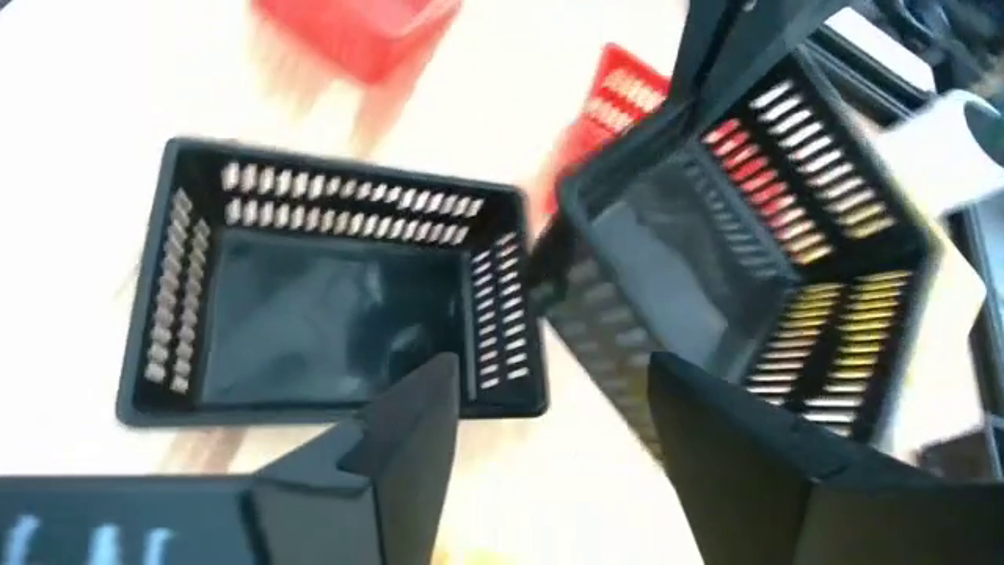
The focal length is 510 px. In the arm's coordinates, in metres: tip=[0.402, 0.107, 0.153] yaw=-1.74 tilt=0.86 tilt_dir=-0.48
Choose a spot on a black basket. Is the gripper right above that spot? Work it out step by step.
Black basket: pixel (330, 272)
Going straight down, the gripper lands at: (414, 458)
Gap right in the image ~ -0.050 m
Gap up in the image ~ 0.085 m
Image right, in the arm's axes = (cos(yaw), sin(yaw)) = (cos(-1.74), sin(-1.74)) = (-0.168, -0.986)
Image up, in the arm's axes = (-sin(yaw), cos(yaw)) = (0.986, -0.168)
Move = gap right * image right + gap up * image up = -0.050 * (-0.168, -0.986) + 0.085 * (0.986, -0.168) = (0.092, 0.035) m
Goal = tip + move = (0.402, 0.107) + (0.092, 0.035) = (0.494, 0.142) m
Distance to move = sqrt(0.092**2 + 0.035**2) = 0.098 m
Lined up (within 0.02 m)? 0.098 >= 0.02, so no
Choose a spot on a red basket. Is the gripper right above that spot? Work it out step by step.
Red basket: pixel (629, 88)
Going straight down, the gripper lands at: (414, 458)
Gap right in the image ~ 0.116 m
Gap up in the image ~ 0.235 m
Image right, in the arm's axes = (cos(yaw), sin(yaw)) = (cos(-1.74), sin(-1.74)) = (-0.168, -0.986)
Image up, in the arm's axes = (-sin(yaw), cos(yaw)) = (0.986, -0.168)
Move = gap right * image right + gap up * image up = 0.116 * (-0.168, -0.986) + 0.235 * (0.986, -0.168) = (0.212, -0.154) m
Goal = tip + move = (0.402, 0.107) + (0.212, -0.154) = (0.614, -0.047) m
Distance to move = sqrt(0.212**2 + (-0.154)**2) = 0.262 m
Lined up (within 0.02 m)? 0.262 >= 0.02, so no
